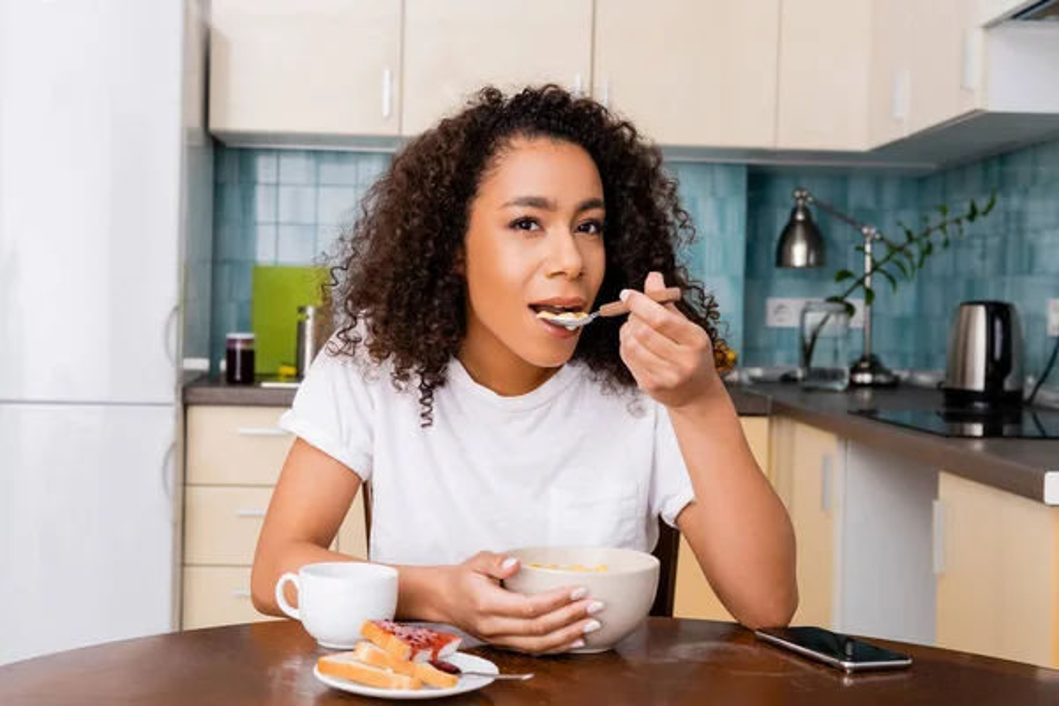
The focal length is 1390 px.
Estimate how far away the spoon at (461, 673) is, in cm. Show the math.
Opposite edges: (430, 663), (530, 678)
Physical size across the view: about 7.6 cm
Size in the image = sqrt((530 - 430)^2 + (678 - 663)^2) = 101 px
Depth = focal length * physical size / size in the image = 1390 * 7.6 / 101 = 104.6 cm
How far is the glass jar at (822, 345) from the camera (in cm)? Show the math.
Opposite edges: (826, 300), (822, 389)
Physical size across the view: about 23.4 cm
Size in the image = sqrt((826 - 822)^2 + (389 - 300)^2) = 89 px
Depth = focal length * physical size / size in the image = 1390 * 23.4 / 89 = 365.5 cm
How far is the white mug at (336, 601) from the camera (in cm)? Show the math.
Opposite edges: (275, 599), (397, 599)
Physical size across the view: about 9.9 cm
Size in the image = 397 - 275 = 122 px
Depth = focal length * physical size / size in the image = 1390 * 9.9 / 122 = 112.8 cm
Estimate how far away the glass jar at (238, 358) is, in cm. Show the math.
Opposite edges: (240, 332), (239, 384)
Physical size across the view: about 12.7 cm
Size in the image = sqrt((240 - 239)^2 + (384 - 332)^2) = 52 px
Depth = focal length * physical size / size in the image = 1390 * 12.7 / 52 = 339.5 cm
